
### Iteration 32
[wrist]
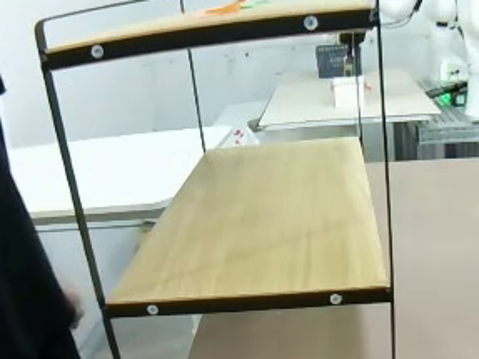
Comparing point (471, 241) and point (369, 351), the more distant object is point (471, 241).

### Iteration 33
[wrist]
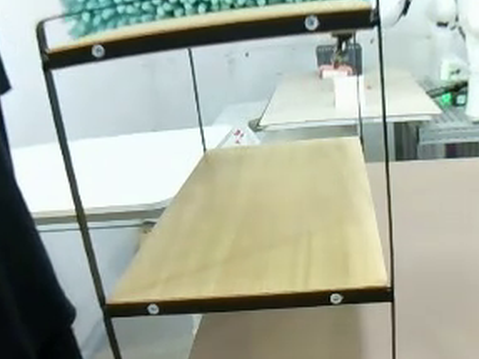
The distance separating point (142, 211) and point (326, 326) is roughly 22.9 inches.
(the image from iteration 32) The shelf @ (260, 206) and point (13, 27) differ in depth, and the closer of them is the shelf @ (260, 206).
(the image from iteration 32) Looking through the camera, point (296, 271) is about 16.5 inches away.
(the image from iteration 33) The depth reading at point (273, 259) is 17.5 inches.
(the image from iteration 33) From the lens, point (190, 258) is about 18.2 inches away.
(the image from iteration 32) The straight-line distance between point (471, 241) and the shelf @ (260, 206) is 15.1 inches.
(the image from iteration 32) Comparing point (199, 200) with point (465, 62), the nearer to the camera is point (199, 200).
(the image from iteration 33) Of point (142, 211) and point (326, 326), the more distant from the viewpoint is point (142, 211).
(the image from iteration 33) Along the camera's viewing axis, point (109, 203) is 46.3 inches out.
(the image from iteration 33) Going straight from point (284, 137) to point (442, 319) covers 56.8 inches.
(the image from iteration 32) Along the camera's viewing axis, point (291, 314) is 26.4 inches out.
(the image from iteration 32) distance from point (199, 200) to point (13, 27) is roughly 71.7 inches
